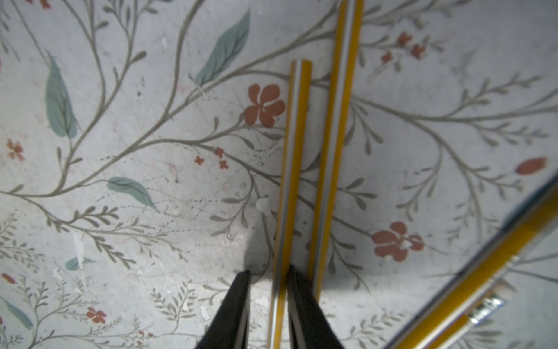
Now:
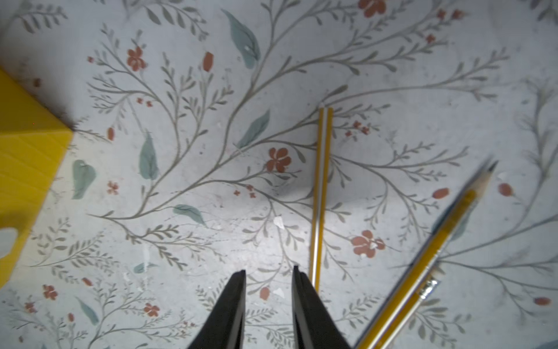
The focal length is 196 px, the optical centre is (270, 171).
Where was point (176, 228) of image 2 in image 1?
[115, 211]
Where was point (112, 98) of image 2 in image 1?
out of view
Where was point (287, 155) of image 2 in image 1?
[279, 98]
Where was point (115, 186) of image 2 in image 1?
[18, 147]
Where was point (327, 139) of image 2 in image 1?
[348, 68]
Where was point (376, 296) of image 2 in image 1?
[400, 312]
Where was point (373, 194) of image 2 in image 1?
[416, 166]
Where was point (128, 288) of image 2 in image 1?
[63, 288]
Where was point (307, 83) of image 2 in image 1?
out of view
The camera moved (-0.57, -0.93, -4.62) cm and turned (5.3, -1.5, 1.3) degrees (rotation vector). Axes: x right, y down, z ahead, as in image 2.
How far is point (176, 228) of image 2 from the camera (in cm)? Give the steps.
Match in image 1: (115, 211)
Lens distortion: small
Without the rotation = (115, 211) rotated by (-5.3, 1.5, -1.3) degrees = (121, 233)
Parallax in x = 121 - 176 = -55 px
Pixels from centre = 121 - 270 = -149 px
Depth = (focal length * move right - pixels from centre * move ahead) / parallax = (196 * (-0.57) - (-149) * (-4.62)) / (-55) = (-111.72 - 688.38) / (-55) = -800.1 / (-55) = 14.5 cm
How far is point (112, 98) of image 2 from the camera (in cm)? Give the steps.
Match in image 1: out of view, so can't triangulate
Depth by eye ≈ 13.0 cm
